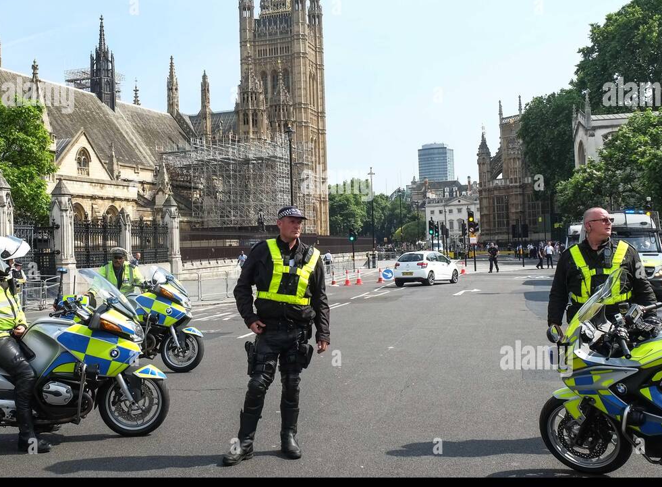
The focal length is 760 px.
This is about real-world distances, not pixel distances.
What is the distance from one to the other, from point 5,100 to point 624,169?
119ft

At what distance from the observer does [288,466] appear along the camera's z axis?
18.0 feet

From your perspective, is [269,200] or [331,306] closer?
[331,306]

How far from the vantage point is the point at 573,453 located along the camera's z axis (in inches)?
207

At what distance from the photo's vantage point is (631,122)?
40373 millimetres

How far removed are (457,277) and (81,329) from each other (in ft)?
86.0

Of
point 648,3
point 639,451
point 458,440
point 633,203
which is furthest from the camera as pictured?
point 648,3

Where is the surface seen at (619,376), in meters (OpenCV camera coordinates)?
(1.84, 0.84, 4.88)

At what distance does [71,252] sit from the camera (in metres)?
26.4

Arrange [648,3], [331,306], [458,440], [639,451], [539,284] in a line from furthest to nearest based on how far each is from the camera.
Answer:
[648,3] → [539,284] → [331,306] → [458,440] → [639,451]

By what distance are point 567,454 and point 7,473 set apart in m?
3.91

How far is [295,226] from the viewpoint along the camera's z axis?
5693mm

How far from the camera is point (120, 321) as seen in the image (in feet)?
21.3

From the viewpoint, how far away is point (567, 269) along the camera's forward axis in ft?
20.1

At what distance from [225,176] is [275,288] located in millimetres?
68141

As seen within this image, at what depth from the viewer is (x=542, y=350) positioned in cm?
1072

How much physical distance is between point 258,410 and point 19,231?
20865mm

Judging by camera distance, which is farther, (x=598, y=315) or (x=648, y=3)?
(x=648, y=3)

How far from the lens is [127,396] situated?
643 centimetres

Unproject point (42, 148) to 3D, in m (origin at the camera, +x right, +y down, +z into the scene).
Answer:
(-14.02, -4.60, 37.19)

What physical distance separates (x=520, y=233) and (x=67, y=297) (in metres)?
64.9

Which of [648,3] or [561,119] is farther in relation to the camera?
[561,119]
